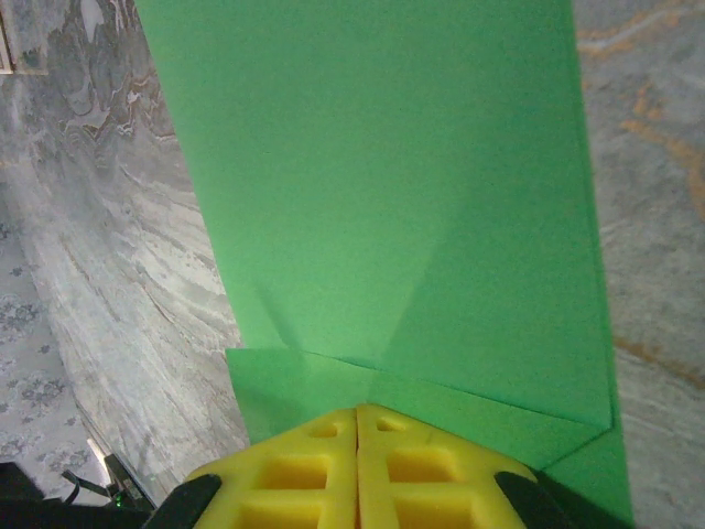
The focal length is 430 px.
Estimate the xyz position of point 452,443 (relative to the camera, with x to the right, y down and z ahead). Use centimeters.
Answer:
(1.7, 3.0, 7.3)

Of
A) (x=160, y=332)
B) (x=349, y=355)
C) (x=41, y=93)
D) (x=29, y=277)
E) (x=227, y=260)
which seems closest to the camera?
(x=349, y=355)

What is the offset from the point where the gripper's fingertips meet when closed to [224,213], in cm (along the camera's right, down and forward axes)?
(-3.6, -4.9, 2.2)

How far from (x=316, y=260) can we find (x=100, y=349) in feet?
1.030

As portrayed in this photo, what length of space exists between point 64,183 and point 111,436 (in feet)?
0.984

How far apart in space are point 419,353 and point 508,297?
0.073 ft

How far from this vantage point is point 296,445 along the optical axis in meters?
0.073

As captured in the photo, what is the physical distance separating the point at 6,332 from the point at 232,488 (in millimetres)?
691

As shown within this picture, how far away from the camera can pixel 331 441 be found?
7.4 centimetres

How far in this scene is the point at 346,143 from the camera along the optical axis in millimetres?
75

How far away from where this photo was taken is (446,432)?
0.252ft

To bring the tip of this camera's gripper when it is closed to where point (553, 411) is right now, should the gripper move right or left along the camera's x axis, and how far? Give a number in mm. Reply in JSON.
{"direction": "right", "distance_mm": 27}

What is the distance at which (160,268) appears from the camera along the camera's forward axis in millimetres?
168

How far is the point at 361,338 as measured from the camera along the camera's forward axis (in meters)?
0.087

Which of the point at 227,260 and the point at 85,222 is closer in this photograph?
the point at 227,260

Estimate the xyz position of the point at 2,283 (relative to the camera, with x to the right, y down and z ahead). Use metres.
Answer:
(-0.473, 0.025, 0.573)

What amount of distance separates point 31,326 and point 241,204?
654 mm

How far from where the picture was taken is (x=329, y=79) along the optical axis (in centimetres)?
7.3

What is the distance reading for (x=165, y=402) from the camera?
225 millimetres

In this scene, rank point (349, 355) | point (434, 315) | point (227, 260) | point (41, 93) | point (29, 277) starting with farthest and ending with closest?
point (29, 277)
point (41, 93)
point (227, 260)
point (349, 355)
point (434, 315)

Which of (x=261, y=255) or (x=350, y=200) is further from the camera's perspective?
(x=261, y=255)

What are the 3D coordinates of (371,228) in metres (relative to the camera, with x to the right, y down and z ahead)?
(0.003, -0.006, 0.076)

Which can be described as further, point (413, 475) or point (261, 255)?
point (261, 255)

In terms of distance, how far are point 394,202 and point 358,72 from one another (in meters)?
0.021

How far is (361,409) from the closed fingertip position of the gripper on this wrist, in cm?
0.8

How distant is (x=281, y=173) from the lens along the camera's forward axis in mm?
91

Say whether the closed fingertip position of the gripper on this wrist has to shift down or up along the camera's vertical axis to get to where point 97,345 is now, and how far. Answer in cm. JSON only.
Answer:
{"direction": "down", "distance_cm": 2.8}
